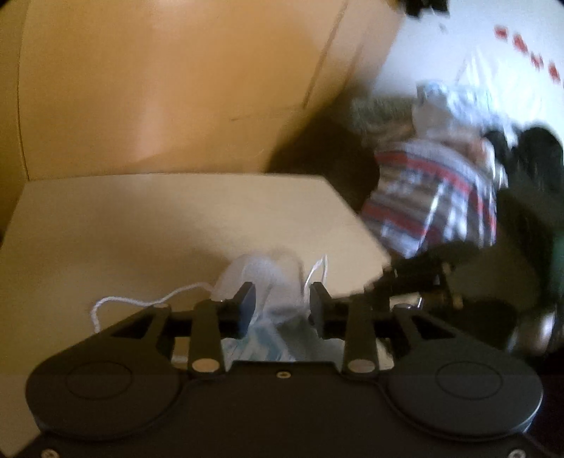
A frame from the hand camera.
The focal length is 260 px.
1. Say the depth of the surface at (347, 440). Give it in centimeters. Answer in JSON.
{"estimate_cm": 4}
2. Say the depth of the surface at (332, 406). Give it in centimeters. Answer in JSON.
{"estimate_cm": 5}
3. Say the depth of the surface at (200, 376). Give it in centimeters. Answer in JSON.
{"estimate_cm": 5}
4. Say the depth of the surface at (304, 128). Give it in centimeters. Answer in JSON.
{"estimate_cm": 100}
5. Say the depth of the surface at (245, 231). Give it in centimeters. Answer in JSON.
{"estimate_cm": 39}
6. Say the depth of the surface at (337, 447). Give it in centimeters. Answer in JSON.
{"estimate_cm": 3}
